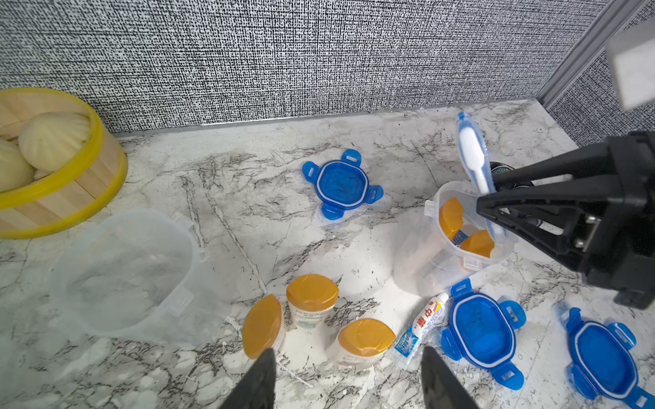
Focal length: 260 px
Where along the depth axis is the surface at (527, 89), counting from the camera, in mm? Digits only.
595
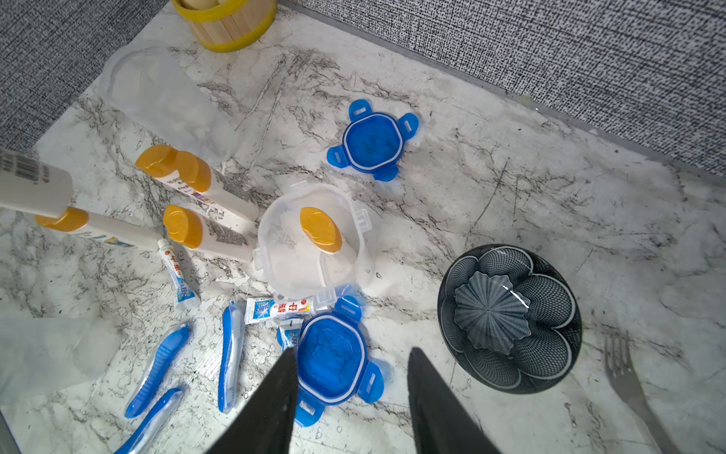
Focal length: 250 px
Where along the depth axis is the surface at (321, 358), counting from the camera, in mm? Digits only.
289
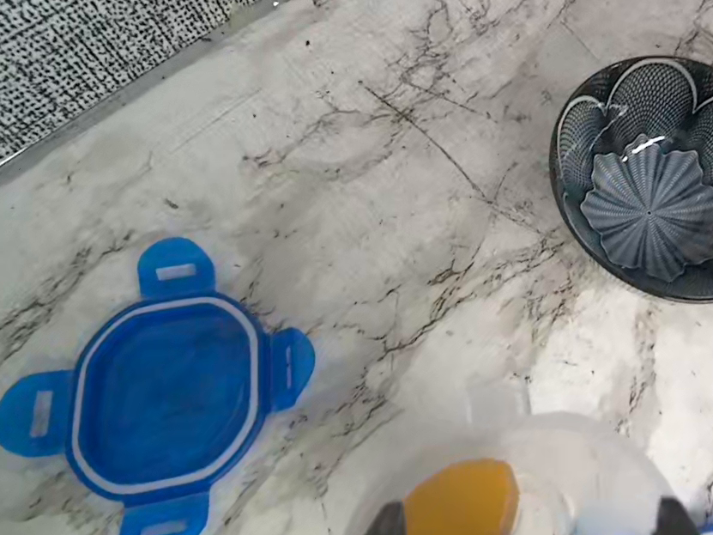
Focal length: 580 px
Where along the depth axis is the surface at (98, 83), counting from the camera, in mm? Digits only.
360
